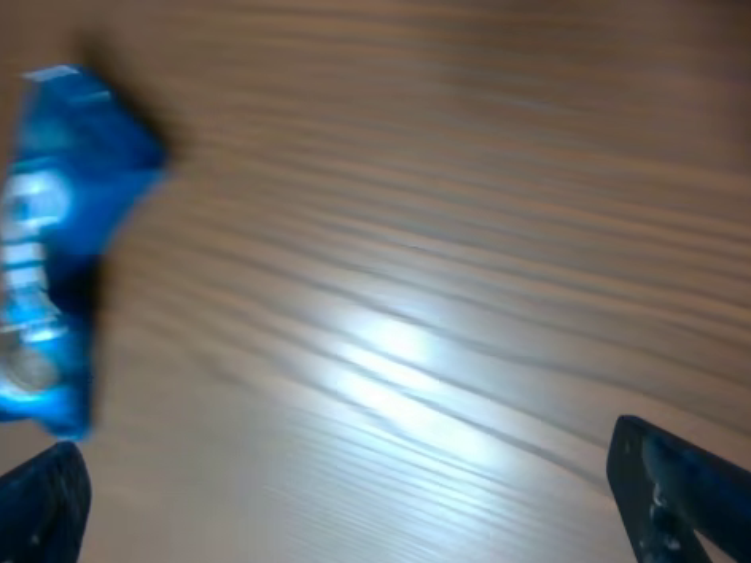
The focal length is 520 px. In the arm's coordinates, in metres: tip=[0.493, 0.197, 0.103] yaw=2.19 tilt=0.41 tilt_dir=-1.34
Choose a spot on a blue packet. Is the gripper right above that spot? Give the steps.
Blue packet: pixel (88, 164)
Spot straight below the gripper: (444, 303)
Offset right in the picture: about -0.134 m
Offset up in the picture: about 0.049 m
Picture right, in the arm's axes = (cos(yaw), sin(yaw)) = (cos(2.19), sin(2.19)) = (-0.580, 0.814)
Picture up, in the arm's axes = (-sin(yaw), cos(yaw)) = (-0.814, -0.580)
Move = offset right * picture right + offset up * picture up = -0.134 * (-0.580, 0.814) + 0.049 * (-0.814, -0.580) = (0.038, -0.137) m
Goal = tip + move = (0.493, 0.197) + (0.038, -0.137) = (0.531, 0.060) m
Distance to move = sqrt(0.038^2 + (-0.137)^2) = 0.142 m
Lined up (within 0.02 m)? 0.142 >= 0.02, so no
